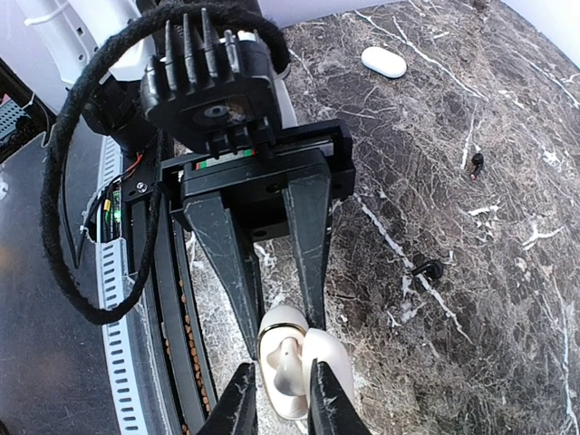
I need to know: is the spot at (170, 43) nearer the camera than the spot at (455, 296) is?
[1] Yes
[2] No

1

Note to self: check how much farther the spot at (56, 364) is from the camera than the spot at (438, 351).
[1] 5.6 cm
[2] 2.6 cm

1

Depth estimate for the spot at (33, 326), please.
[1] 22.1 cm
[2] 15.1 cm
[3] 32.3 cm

3

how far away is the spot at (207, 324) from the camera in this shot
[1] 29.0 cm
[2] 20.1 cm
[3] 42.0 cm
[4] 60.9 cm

1

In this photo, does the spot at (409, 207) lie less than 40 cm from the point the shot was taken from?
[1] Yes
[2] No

1

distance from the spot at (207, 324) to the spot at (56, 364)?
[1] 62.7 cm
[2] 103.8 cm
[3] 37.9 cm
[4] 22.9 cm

4

